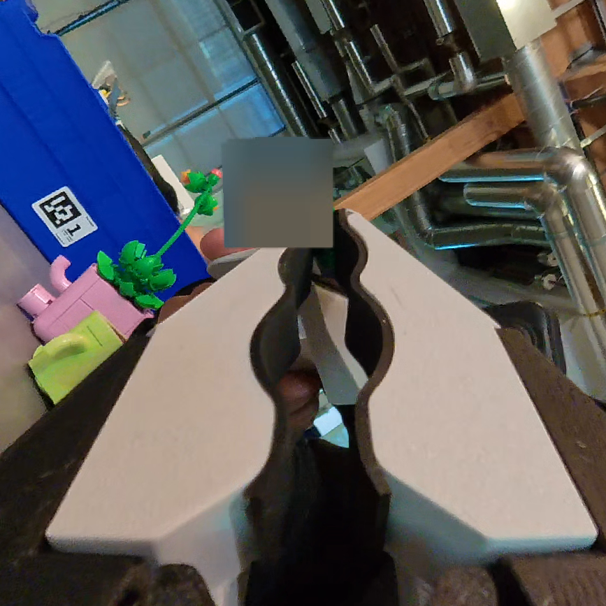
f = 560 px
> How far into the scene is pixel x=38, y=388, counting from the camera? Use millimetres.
Roughly 281 mm.
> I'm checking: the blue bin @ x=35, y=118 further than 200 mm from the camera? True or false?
true
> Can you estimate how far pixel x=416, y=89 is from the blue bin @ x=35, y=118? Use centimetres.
It's about 399.5 cm.
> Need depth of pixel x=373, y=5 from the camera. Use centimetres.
Somewhere near 446.8 cm.
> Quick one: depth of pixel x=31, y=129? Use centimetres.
Approximately 41.0 cm.
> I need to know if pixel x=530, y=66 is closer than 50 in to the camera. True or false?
false
